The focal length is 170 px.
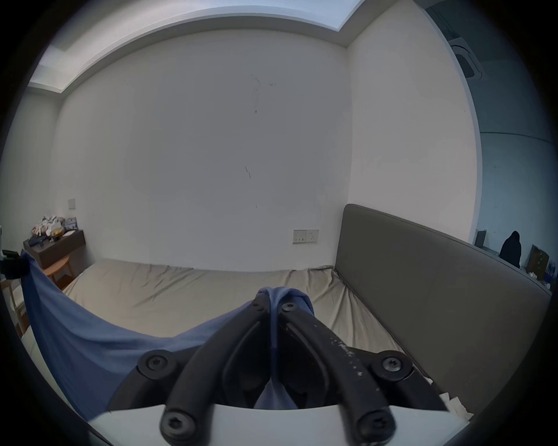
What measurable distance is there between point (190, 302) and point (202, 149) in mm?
866

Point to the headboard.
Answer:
(422, 271)

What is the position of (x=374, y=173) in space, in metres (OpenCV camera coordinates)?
(0.537, -0.284, 0.807)

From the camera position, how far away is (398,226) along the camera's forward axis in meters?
0.58

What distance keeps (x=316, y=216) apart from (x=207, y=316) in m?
0.87

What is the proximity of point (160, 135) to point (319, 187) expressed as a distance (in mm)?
1098

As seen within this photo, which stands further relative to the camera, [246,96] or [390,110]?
[246,96]

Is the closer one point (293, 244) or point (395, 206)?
point (395, 206)

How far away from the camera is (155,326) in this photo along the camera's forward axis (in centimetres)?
50.6

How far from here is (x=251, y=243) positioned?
1050mm

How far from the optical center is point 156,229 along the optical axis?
3.017 feet

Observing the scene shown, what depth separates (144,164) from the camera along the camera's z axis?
802 mm

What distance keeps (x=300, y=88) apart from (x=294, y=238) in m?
1.02

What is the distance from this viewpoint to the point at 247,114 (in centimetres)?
84.8

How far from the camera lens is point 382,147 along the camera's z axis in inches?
28.12

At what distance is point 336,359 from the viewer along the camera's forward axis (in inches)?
1.77

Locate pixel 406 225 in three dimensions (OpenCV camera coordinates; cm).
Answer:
(51.6, 0.7, 54.3)

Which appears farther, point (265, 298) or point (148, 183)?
point (148, 183)
